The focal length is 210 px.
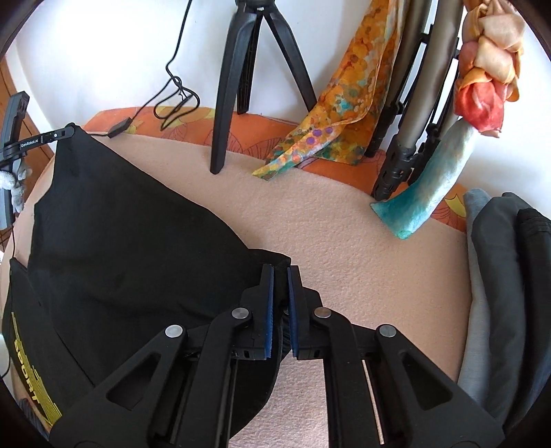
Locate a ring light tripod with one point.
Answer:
[237, 86]

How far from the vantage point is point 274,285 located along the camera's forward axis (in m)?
0.104

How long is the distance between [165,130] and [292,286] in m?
0.235

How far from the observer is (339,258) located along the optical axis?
0.441 feet

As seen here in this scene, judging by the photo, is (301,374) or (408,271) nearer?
(301,374)

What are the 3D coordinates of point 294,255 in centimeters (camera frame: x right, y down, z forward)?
(1.2, 2.4, 13.7)

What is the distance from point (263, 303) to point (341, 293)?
0.061 meters

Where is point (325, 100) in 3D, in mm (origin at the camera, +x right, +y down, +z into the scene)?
(44, -106, 167)

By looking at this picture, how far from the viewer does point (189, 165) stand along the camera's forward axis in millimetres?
181

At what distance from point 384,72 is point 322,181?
0.355 feet

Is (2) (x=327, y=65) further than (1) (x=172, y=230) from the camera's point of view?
Yes

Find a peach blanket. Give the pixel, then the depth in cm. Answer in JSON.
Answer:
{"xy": [344, 241], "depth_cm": 14.0}

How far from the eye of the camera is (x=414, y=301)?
0.116 meters

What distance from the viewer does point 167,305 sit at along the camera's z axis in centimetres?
10.1

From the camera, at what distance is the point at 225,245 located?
0.119 meters

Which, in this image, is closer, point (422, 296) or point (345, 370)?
point (345, 370)

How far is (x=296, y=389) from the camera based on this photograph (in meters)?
0.093

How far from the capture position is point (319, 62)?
0.536 ft

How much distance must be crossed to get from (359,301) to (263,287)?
6.6 cm
